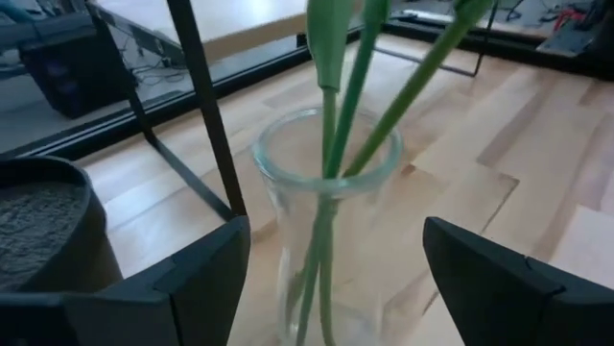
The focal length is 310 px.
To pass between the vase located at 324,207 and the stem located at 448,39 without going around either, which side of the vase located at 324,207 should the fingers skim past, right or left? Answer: right
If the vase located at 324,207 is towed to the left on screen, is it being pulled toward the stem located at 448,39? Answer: no
